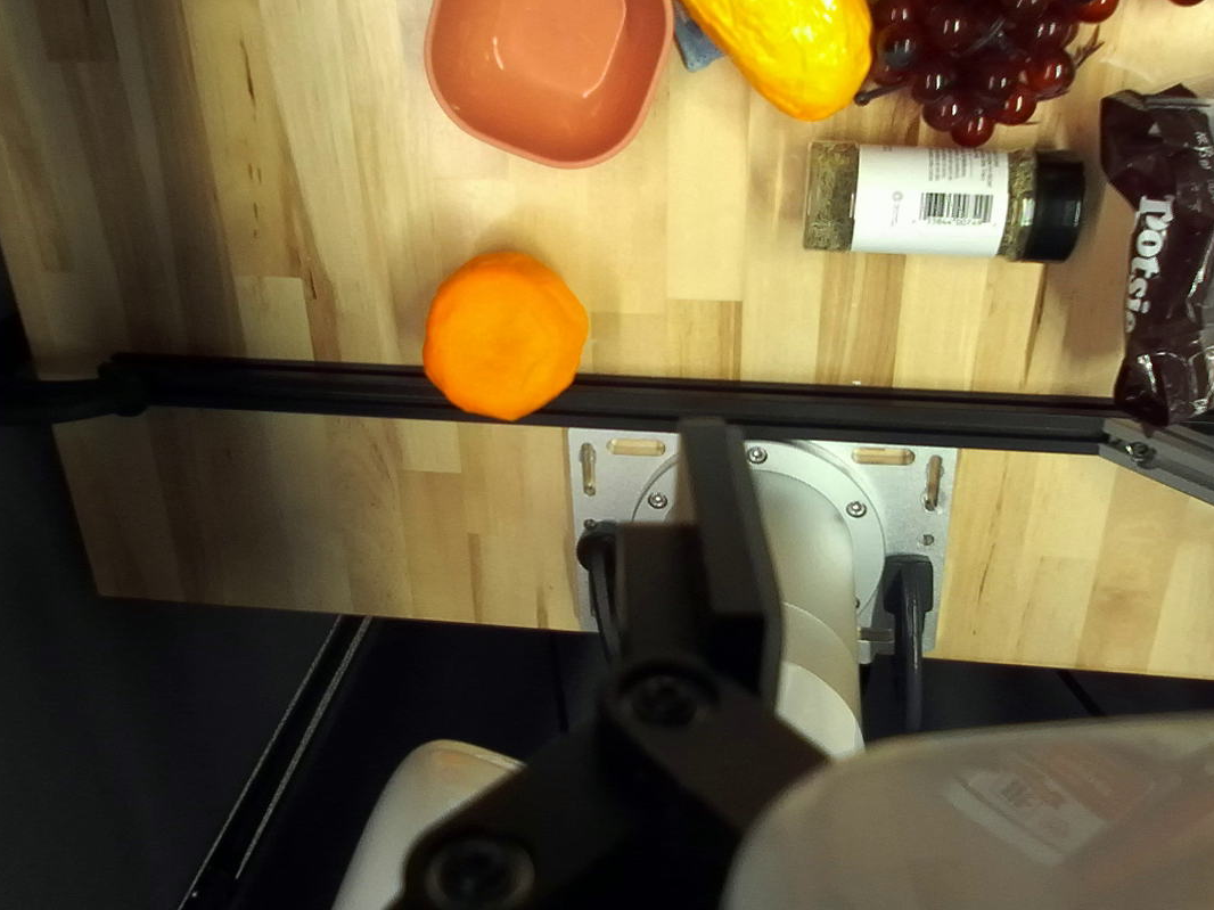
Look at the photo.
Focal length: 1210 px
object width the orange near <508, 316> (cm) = 7.1
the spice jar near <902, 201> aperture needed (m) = 0.042
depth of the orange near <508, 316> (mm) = 517
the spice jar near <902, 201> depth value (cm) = 47.3
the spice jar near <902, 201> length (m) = 0.106
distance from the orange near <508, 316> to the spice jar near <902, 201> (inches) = 6.6
